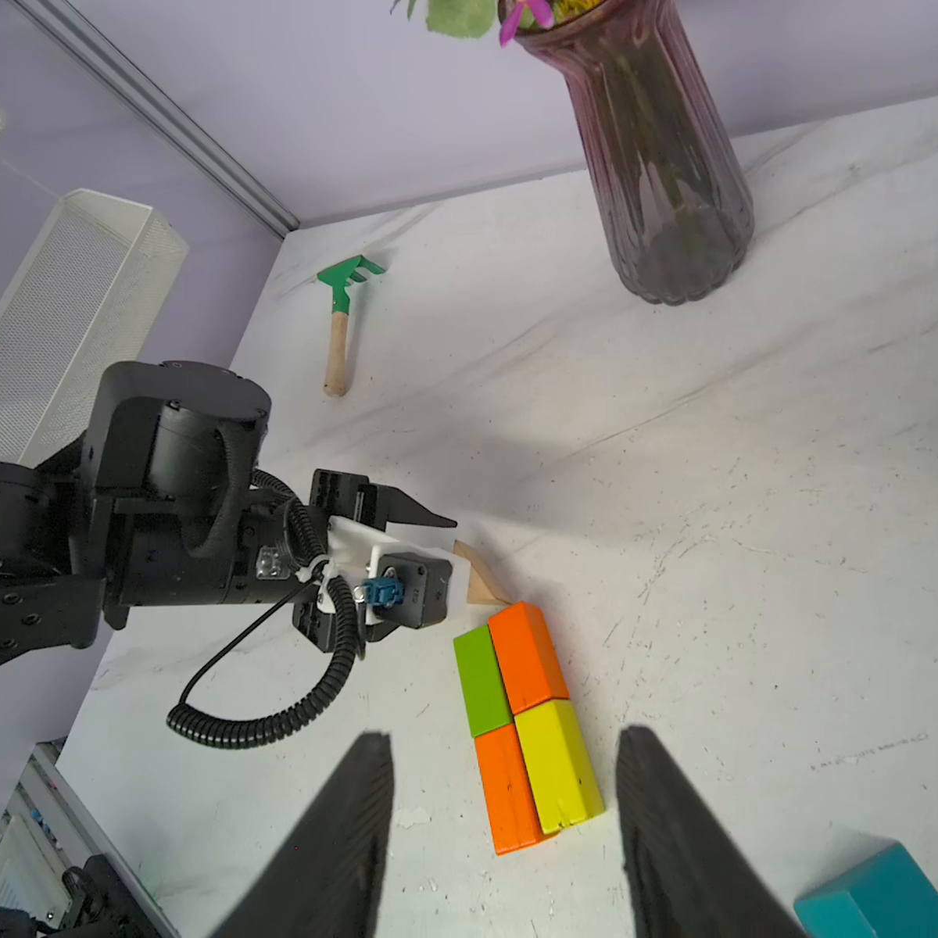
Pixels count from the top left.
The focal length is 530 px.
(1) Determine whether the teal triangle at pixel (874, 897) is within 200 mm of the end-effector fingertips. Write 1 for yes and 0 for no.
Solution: 0
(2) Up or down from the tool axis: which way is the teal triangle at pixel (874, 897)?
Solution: down
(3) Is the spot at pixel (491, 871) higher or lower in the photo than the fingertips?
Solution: lower
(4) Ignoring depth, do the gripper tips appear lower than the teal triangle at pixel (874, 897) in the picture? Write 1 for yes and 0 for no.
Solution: 0
